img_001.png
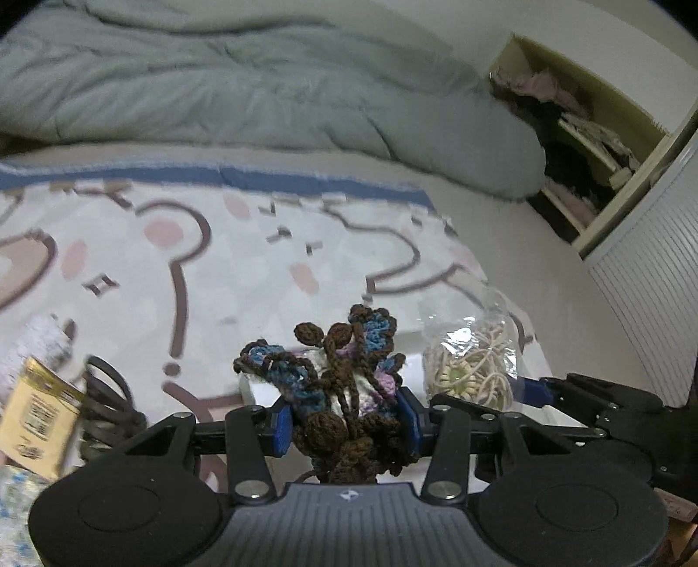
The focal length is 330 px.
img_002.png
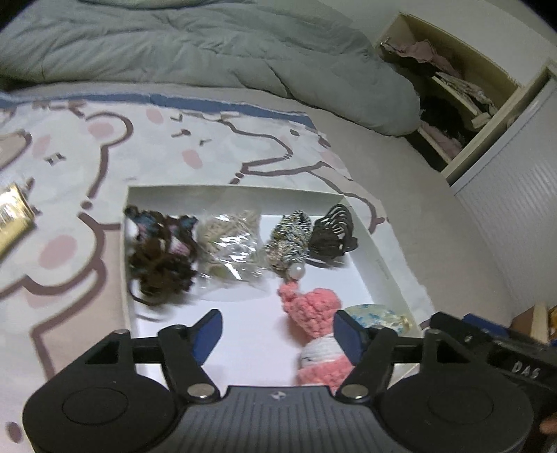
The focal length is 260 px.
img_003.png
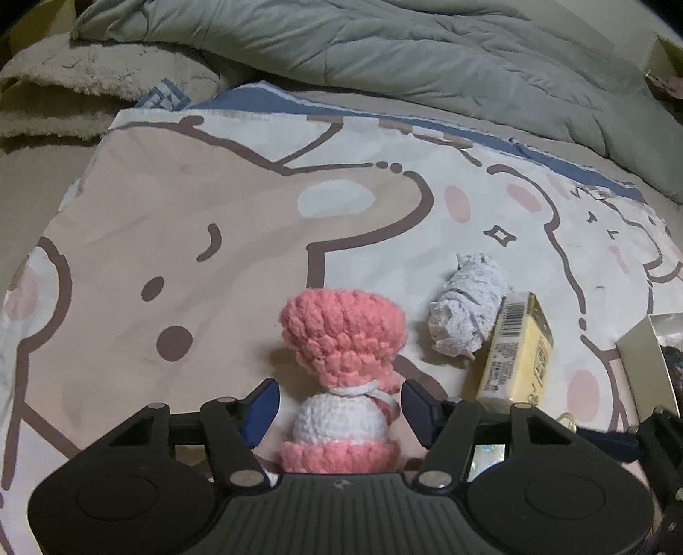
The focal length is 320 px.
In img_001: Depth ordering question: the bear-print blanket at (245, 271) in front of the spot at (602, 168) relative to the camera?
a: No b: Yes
b
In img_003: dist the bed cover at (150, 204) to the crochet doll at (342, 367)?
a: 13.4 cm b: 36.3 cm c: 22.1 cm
c
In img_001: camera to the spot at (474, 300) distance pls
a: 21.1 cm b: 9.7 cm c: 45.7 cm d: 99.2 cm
c
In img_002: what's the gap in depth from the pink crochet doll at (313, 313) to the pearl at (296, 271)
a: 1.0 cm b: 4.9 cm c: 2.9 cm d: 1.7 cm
b
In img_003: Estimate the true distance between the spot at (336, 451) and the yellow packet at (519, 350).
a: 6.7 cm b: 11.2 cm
b
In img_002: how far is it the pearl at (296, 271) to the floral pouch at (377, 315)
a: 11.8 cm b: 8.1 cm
a
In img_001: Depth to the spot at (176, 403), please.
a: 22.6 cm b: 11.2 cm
a
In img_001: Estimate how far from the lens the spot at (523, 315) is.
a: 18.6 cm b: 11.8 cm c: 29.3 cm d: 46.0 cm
d
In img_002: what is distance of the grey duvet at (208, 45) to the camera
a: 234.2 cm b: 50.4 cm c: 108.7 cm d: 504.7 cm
b
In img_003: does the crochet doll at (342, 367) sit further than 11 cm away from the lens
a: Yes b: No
a
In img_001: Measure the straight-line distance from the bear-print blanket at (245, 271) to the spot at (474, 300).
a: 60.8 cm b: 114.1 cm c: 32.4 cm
c
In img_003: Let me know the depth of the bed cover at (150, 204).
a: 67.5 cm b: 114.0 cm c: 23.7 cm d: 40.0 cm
c
